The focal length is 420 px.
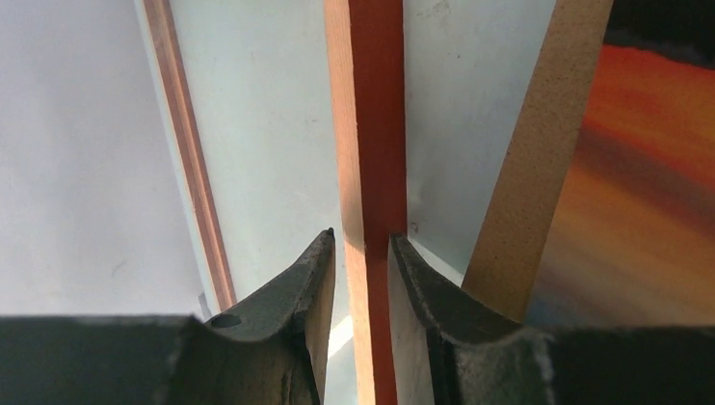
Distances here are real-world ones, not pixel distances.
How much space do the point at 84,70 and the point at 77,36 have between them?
0.045 metres

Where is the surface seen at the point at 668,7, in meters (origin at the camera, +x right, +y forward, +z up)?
(0.050, 0.065, 0.031)

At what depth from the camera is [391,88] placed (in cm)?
12.8

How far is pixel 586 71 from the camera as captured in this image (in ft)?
0.257

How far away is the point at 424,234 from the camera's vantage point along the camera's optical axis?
5.58 inches

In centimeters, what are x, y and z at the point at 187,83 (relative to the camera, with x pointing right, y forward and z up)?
(-15.8, 38.5, 11.1)

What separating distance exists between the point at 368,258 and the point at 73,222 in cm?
66.7

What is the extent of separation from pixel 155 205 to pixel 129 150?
10.6 cm

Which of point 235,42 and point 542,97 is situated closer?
point 542,97

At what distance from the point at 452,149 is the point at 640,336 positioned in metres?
0.090

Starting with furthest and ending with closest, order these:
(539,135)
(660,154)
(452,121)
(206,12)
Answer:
(206,12) > (452,121) > (539,135) > (660,154)

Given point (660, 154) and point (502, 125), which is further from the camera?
point (502, 125)

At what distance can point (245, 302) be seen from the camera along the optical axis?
86 millimetres

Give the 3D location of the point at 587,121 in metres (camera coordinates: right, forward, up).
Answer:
(0.045, 0.080, 0.016)

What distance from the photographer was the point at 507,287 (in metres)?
0.111

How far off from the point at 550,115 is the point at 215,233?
0.414 m

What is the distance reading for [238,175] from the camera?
32.3 cm

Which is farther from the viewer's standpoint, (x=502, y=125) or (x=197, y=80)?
(x=197, y=80)

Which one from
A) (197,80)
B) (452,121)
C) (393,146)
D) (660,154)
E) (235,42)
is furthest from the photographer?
(197,80)

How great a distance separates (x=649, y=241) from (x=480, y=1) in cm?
6.3

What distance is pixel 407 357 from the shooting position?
0.085 meters

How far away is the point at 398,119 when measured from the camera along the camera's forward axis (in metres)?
0.133

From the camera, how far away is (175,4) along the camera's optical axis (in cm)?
33.6
